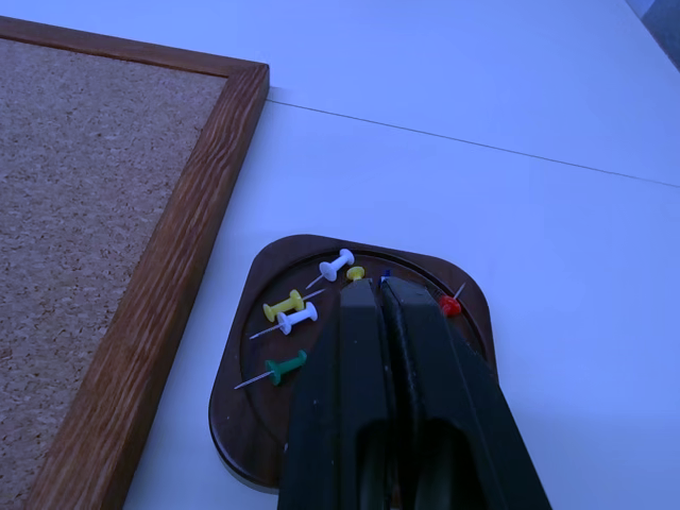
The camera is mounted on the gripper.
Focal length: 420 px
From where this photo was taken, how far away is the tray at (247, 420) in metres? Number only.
0.121

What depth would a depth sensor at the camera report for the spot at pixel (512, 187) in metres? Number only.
0.223

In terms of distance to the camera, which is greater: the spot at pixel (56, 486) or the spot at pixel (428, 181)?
spot at pixel (428, 181)

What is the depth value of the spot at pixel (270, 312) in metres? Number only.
0.142

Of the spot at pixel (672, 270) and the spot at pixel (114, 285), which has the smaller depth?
spot at pixel (114, 285)

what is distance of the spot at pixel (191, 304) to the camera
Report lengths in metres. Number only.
0.147

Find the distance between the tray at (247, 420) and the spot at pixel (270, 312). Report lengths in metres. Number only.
0.036

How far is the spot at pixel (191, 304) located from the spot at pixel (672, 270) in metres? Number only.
0.224

